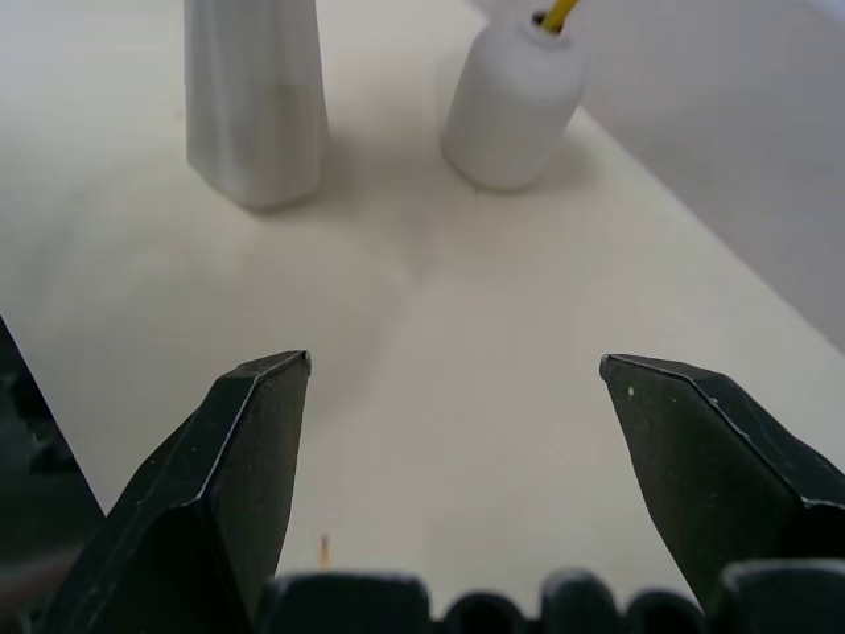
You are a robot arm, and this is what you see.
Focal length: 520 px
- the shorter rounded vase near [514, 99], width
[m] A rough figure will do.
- 0.07 m
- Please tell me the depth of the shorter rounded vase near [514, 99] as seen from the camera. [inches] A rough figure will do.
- 12 in
